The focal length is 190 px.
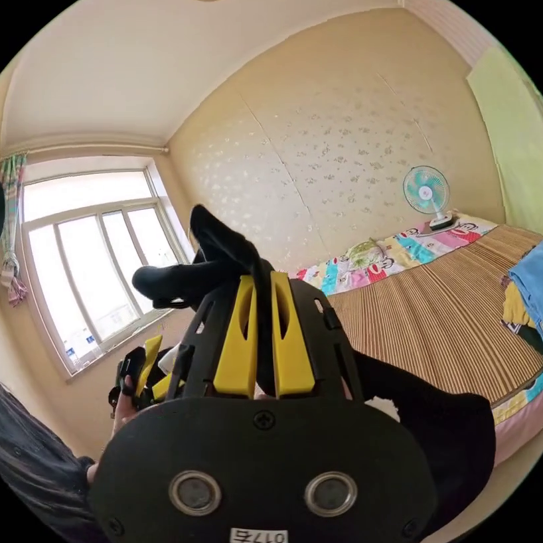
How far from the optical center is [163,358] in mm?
650

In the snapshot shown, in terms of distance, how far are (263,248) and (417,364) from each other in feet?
5.739

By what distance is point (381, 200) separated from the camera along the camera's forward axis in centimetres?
135.3

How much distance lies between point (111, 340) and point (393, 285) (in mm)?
1992

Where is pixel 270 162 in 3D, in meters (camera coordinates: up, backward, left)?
(1.037, -1.620, 0.002)

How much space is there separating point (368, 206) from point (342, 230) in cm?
31.5

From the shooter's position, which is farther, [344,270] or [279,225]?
[279,225]

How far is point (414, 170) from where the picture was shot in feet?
3.149

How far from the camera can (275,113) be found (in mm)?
1406

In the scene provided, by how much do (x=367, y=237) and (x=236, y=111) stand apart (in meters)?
1.830

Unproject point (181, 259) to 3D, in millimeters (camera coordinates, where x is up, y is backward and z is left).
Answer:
(146, -2107, 1091)

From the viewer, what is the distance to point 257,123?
150.8 cm

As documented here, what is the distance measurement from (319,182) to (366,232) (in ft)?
1.946

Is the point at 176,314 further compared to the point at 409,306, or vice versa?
the point at 176,314

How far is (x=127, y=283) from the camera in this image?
1.475 meters

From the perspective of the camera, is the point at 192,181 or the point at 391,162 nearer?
the point at 391,162

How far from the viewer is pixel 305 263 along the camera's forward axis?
182.6cm

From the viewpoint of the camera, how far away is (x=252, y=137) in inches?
62.52

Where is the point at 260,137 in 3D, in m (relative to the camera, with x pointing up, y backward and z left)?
(1.313, -1.558, 0.095)

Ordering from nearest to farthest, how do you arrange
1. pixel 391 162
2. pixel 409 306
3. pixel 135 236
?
pixel 409 306
pixel 391 162
pixel 135 236

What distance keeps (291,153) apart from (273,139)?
237mm

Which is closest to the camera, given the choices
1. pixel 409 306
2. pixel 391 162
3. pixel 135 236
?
pixel 409 306

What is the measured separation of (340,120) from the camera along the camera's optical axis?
123.8 centimetres
